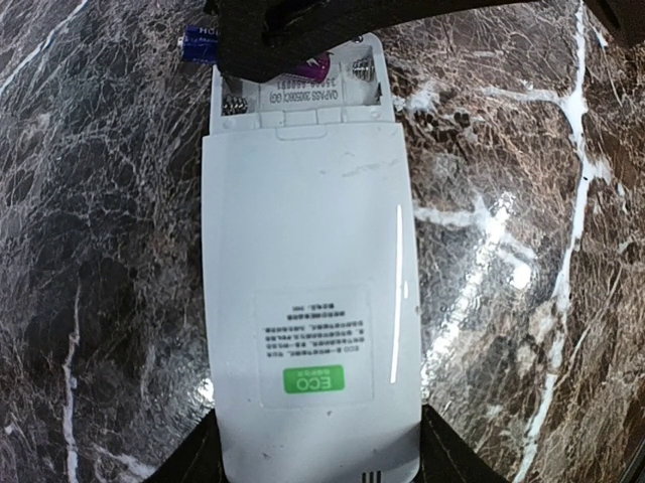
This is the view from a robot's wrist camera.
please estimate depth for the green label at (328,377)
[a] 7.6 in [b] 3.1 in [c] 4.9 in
b

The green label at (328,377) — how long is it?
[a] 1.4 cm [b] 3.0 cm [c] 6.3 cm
a

